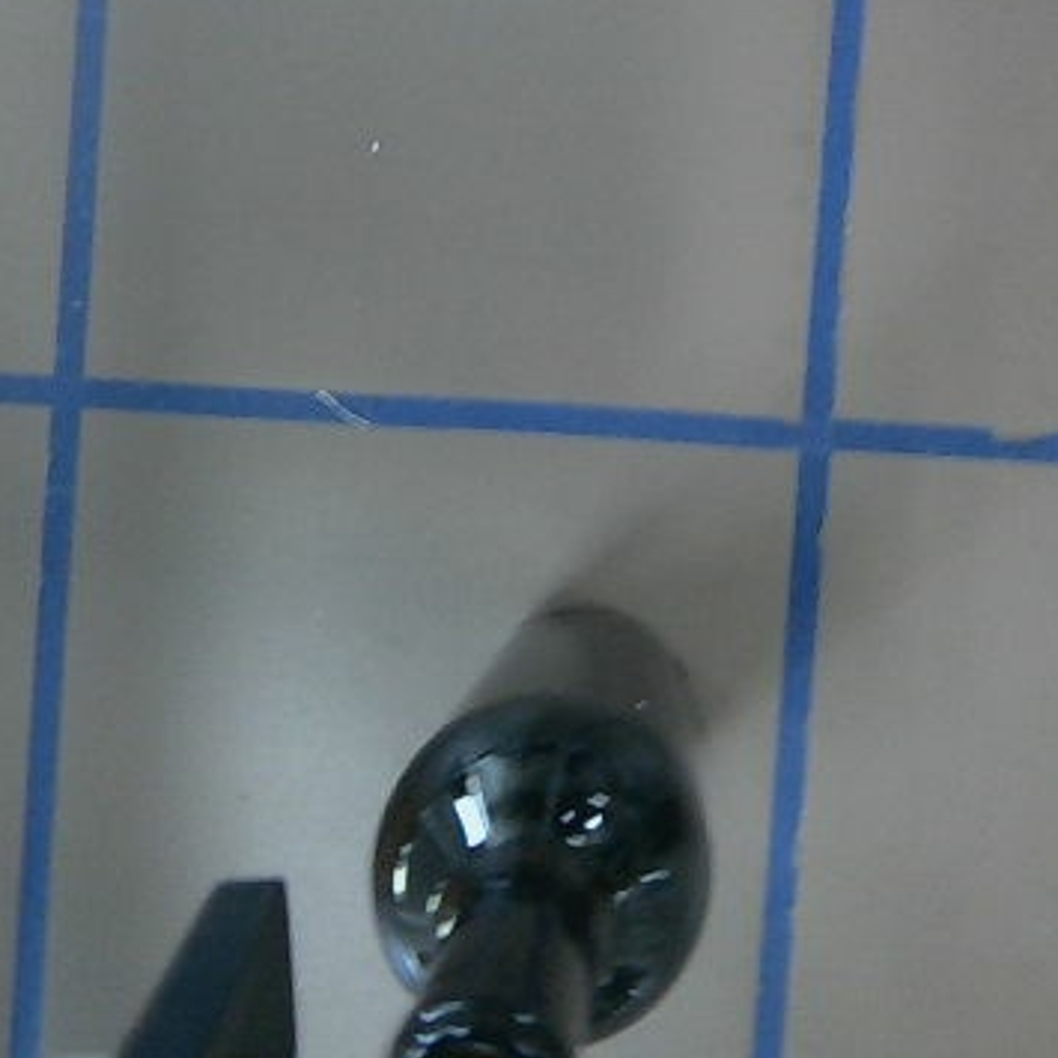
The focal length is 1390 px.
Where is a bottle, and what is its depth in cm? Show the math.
Pixel: (543, 830)
Edges: (374, 856), (707, 856)
Apparent span = 707 - 374 = 333 px
True span: about 7.0 cm
Depth = focal length * true span / apparent span = 1390 * 7.0 / 333 = 29.2 cm
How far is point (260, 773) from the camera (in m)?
0.450
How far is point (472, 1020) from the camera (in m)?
0.201
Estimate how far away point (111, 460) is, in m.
0.452
